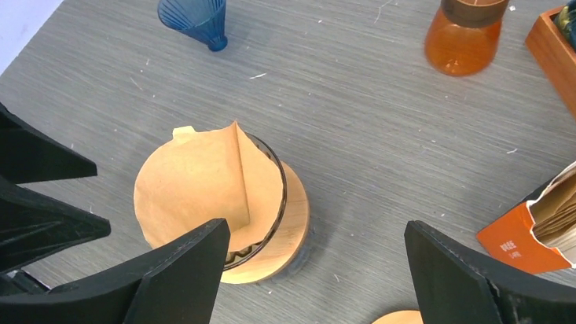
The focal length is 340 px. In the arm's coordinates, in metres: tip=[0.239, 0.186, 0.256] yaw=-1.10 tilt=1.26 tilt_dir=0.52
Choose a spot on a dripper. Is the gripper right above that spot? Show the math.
Dripper: at (289, 230)
Spot straight below the gripper: (353, 285)
Offset right in the picture ~ -0.045 m
Offset up in the picture ~ 0.034 m
Picture right, in the arm's axes = (cos(yaw), sin(yaw)) = (cos(-1.10), sin(-1.10)) = (0.454, -0.891)
Picture up, in the arm's axes = (-sin(yaw), cos(yaw)) = (0.891, 0.454)
Move = offset right * picture right + offset up * picture up = -0.045 * (0.454, -0.891) + 0.034 * (0.891, 0.454) = (0.010, 0.056) m
Goal = tip + move = (0.239, 0.186) + (0.010, 0.056) = (0.249, 0.242) m
Length of the move = sqrt(0.010**2 + 0.056**2) = 0.057 m
Lined up (within 0.02 m)? 0.057 >= 0.02, so no
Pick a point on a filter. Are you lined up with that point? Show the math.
Filter: at (198, 190)
Spot straight below the gripper: (353, 285)
Offset right in the picture ~ -0.107 m
Offset up in the picture ~ 0.057 m
Picture right, in the arm's axes = (cos(yaw), sin(yaw)) = (cos(-1.10), sin(-1.10)) = (0.454, -0.891)
Picture up, in the arm's axes = (-sin(yaw), cos(yaw)) = (0.891, 0.454)
Move = offset right * picture right + offset up * picture up = -0.107 * (0.454, -0.891) + 0.057 * (0.891, 0.454) = (0.002, 0.121) m
Goal = tip + move = (0.239, 0.186) + (0.002, 0.121) = (0.241, 0.307) m
Length of the move = sqrt(0.002**2 + 0.121**2) = 0.121 m
Lined up (within 0.02 m)? 0.121 >= 0.02, so no
